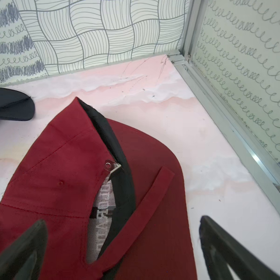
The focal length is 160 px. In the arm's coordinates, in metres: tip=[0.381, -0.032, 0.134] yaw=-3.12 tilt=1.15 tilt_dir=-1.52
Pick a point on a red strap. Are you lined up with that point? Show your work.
Red strap: pixel (141, 208)
Where the gripper would land if it went straight down: (126, 245)
Offset right in the picture ≈ 0.017 m
Offset up in the picture ≈ 0.035 m
Picture right, in the arm's axes = (cos(yaw), sin(yaw)) = (cos(-3.12), sin(-3.12)) = (-1.000, -0.022)
Picture up, in the arm's axes = (-sin(yaw), cos(yaw)) = (0.022, -1.000)
Move = offset right * picture right + offset up * picture up = 0.017 * (-1.000, -0.022) + 0.035 * (0.022, -1.000) = (-0.016, -0.035) m
Target = tip + move = (0.381, -0.032) + (-0.016, -0.035) = (0.365, -0.067) m
Distance to move = sqrt((-0.016)^2 + (-0.035)^2) = 0.038 m
Lined up (within 0.02 m)? 0.038 >= 0.02, so no
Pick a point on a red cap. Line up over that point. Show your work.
Red cap: pixel (63, 184)
Where the gripper would land if it went straight down: (126, 245)
Offset right in the picture ≈ -0.079 m
Offset up in the picture ≈ 0.061 m
Picture right, in the arm's axes = (cos(yaw), sin(yaw)) = (cos(-3.12), sin(-3.12)) = (-1.000, -0.022)
Picture up, in the arm's axes = (-sin(yaw), cos(yaw)) = (0.022, -1.000)
Move = offset right * picture right + offset up * picture up = -0.079 * (-1.000, -0.022) + 0.061 * (0.022, -1.000) = (0.080, -0.059) m
Target = tip + move = (0.381, -0.032) + (0.080, -0.059) = (0.461, -0.091) m
Distance to move = sqrt(0.080^2 + (-0.059)^2) = 0.099 m
Lined up before the move (within 0.02 m)? 0.099 >= 0.02, so no
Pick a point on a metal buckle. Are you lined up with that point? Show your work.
Metal buckle: pixel (113, 166)
Where the gripper would land if it went straight down: (126, 245)
Offset right in the picture ≈ -0.015 m
Offset up in the picture ≈ 0.079 m
Picture right, in the arm's axes = (cos(yaw), sin(yaw)) = (cos(-3.12), sin(-3.12)) = (-1.000, -0.022)
Picture up, in the arm's axes = (-sin(yaw), cos(yaw)) = (0.022, -1.000)
Move = offset right * picture right + offset up * picture up = -0.015 * (-1.000, -0.022) + 0.079 * (0.022, -1.000) = (0.017, -0.079) m
Target = tip + move = (0.381, -0.032) + (0.017, -0.079) = (0.398, -0.111) m
Distance to move = sqrt(0.017^2 + (-0.079)^2) = 0.081 m
Lined up (within 0.02 m)? 0.081 >= 0.02, so no
